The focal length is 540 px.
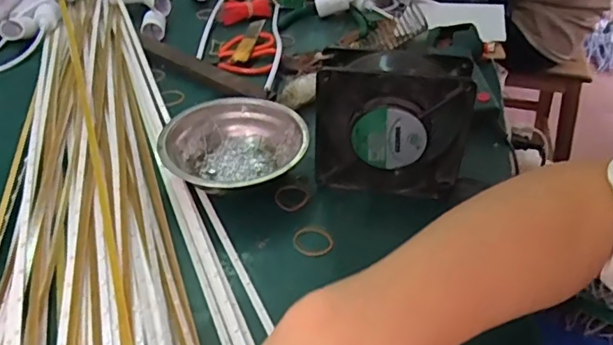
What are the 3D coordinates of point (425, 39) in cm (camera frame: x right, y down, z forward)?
(13.5, -15.0, 61.5)

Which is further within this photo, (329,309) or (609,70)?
(609,70)

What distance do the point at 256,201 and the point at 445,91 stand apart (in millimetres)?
184

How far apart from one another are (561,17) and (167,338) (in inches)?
42.41

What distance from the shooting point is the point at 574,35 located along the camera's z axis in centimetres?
117.3

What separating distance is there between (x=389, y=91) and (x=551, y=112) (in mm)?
1255

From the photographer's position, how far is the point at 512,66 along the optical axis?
1191 millimetres

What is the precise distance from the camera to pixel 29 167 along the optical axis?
1.545 feet

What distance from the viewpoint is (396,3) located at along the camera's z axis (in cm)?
77.6

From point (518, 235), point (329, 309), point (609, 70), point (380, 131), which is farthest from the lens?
point (609, 70)

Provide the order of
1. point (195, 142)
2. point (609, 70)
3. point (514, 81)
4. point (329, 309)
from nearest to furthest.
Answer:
point (329, 309) → point (195, 142) → point (514, 81) → point (609, 70)

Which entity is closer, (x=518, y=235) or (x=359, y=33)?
(x=518, y=235)

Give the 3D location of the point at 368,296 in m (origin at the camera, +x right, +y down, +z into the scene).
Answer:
(0.030, 0.059, 0.258)

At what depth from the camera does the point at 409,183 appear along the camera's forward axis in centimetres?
47.6

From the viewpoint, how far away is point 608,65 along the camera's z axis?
7.357 feet

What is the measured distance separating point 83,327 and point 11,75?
0.395 meters

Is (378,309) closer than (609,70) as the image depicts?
Yes

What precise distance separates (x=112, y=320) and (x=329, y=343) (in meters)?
0.200

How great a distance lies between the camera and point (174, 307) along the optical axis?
374 millimetres

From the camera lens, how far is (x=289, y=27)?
761mm

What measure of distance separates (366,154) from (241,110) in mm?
140

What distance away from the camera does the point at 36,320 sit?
0.355m

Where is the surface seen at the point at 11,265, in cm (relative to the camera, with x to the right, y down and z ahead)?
(-21.2, 6.6, 39.0)
